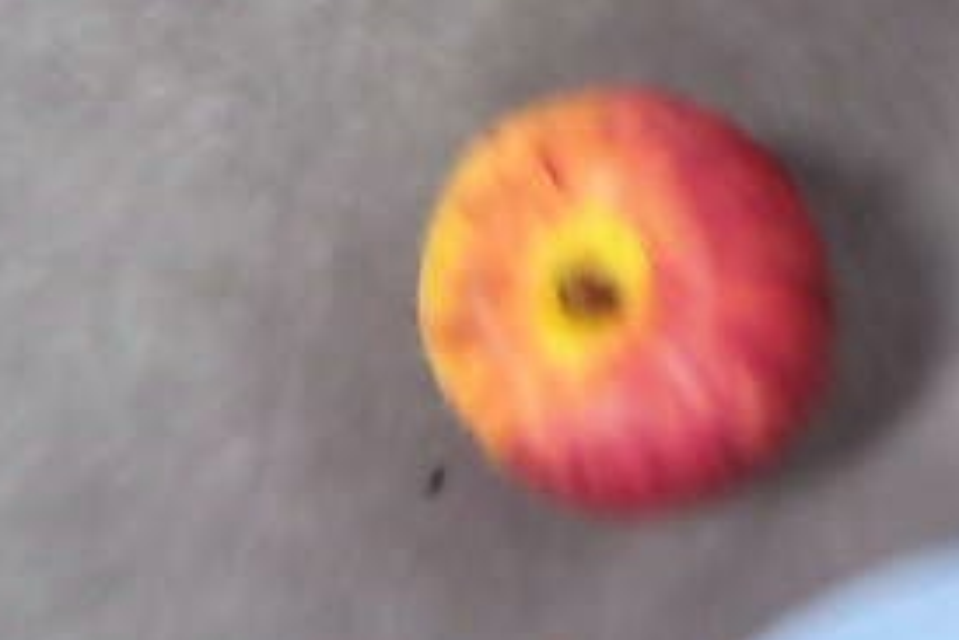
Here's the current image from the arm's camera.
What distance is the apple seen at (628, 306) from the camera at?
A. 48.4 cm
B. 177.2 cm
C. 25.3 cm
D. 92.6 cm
C
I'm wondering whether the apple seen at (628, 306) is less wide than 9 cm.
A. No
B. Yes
B
